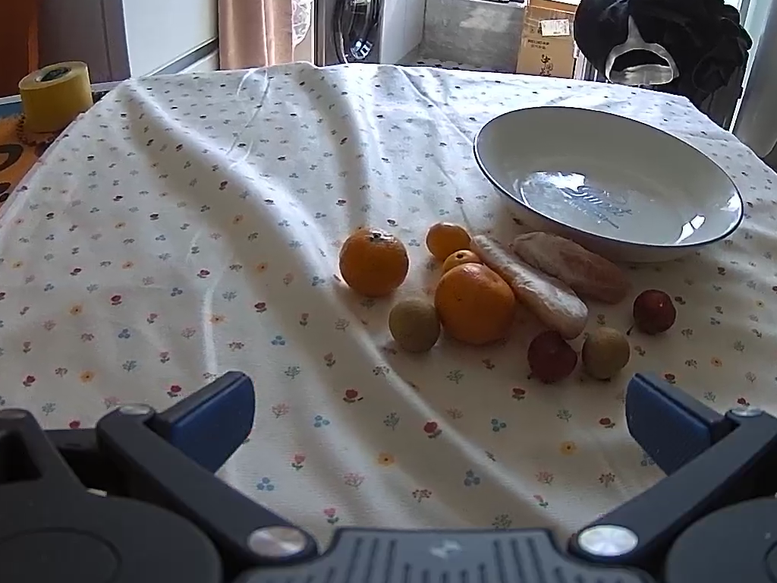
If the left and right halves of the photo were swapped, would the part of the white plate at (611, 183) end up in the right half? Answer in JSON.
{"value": "no"}

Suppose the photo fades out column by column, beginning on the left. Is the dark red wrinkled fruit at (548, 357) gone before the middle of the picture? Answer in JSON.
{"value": "no"}

